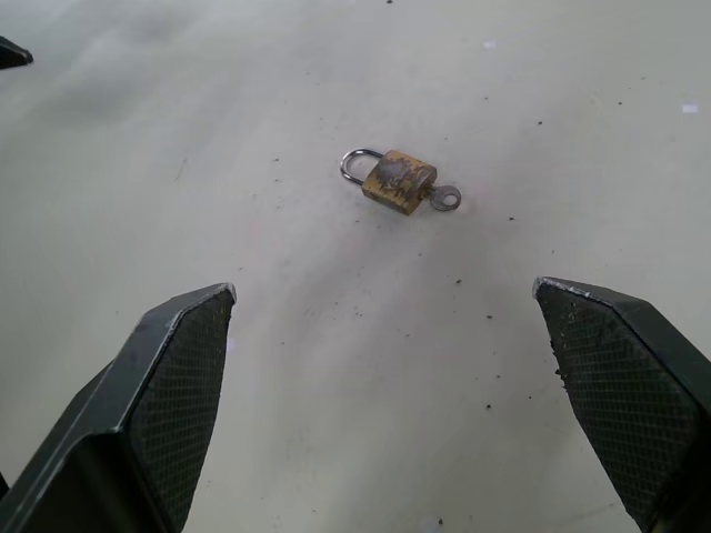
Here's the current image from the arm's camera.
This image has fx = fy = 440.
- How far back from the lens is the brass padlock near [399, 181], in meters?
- 0.168 m
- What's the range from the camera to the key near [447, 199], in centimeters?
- 16.5 cm
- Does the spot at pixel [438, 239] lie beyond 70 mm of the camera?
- yes
